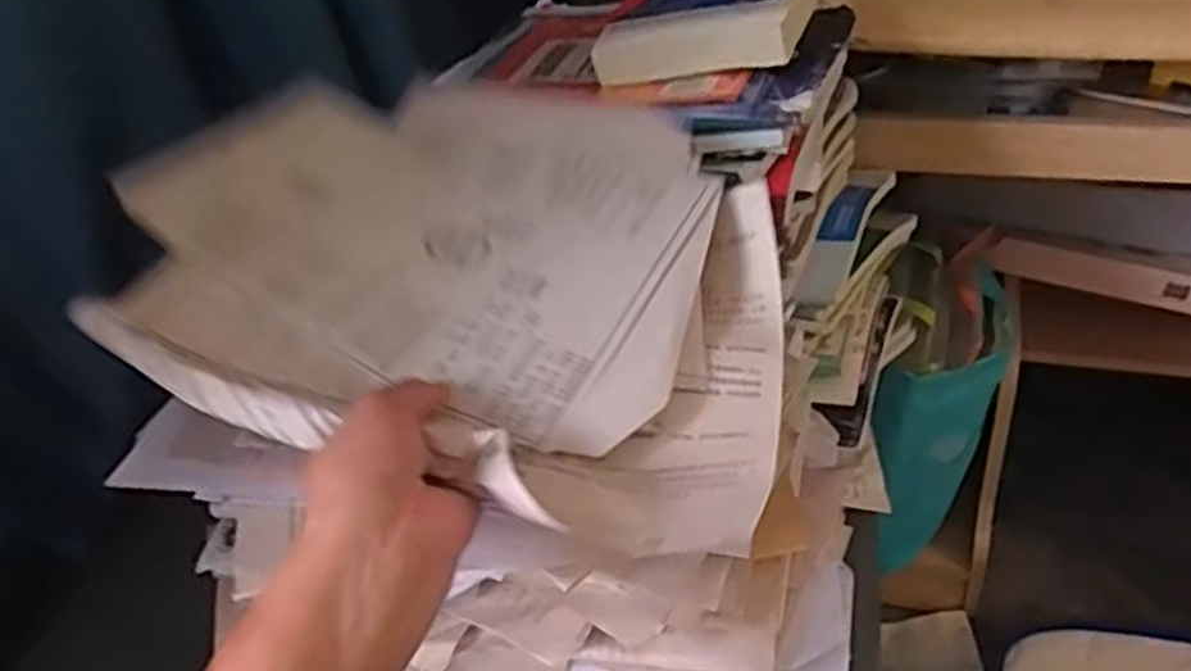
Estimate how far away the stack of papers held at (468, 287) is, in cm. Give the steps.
Endpoints: (113, 182), (782, 405)
Real size ≈ 36.5 cm
Apparent size = √((782 − 113)² + (405 − 182)²) = 705 px
Focal length ≈ 950 px
Distance from the camera = focal length × real size ÷ apparent size = 950 × 36.5 ÷ 705 = 49.2 cm
